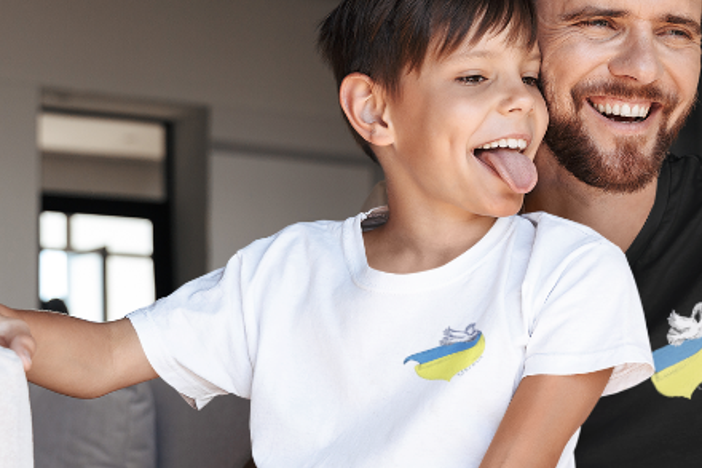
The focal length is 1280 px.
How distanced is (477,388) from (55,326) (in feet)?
1.33

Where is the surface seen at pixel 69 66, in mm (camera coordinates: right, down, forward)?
(-1447, -860, 7024)

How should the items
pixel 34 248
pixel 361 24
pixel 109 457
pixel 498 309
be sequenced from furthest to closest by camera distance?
pixel 34 248
pixel 109 457
pixel 361 24
pixel 498 309

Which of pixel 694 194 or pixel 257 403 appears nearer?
pixel 257 403

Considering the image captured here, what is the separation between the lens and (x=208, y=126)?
24.2 ft

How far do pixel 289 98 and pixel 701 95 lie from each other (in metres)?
4.69

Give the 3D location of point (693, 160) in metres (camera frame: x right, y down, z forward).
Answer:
(0.45, -0.10, 1.65)

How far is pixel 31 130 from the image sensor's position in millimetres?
6898

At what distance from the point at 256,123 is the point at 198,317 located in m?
6.19

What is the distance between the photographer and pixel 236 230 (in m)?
7.50

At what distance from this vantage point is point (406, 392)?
3.99ft

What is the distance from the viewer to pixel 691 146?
3089 millimetres

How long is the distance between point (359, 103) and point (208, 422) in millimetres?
714

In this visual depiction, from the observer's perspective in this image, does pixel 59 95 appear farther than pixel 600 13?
Yes

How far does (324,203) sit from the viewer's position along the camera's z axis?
25.4 feet

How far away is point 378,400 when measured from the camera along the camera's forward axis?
123 cm

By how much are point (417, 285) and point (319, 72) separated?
639 cm

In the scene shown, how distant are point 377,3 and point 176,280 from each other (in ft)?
21.1

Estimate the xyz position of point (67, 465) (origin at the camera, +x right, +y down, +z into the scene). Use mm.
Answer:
(-442, 365, 2061)

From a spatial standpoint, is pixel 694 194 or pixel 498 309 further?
pixel 694 194

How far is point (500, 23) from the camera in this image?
1.36 meters

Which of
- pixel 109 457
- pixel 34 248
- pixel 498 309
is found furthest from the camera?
pixel 34 248

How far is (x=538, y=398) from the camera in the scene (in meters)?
1.15
